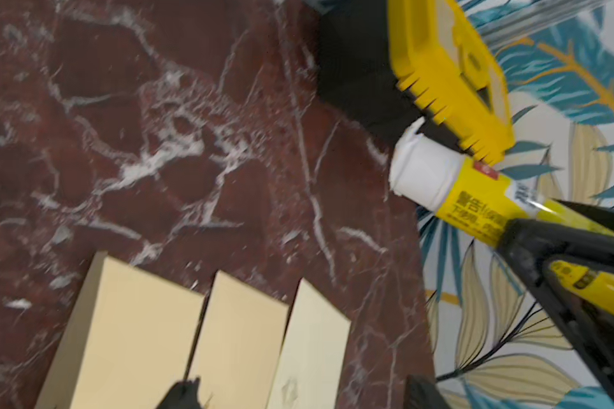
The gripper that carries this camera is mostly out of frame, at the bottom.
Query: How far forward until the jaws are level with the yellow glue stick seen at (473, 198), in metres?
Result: 0.070 m
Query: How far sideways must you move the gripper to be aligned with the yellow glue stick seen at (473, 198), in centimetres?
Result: right by 6.3 cm
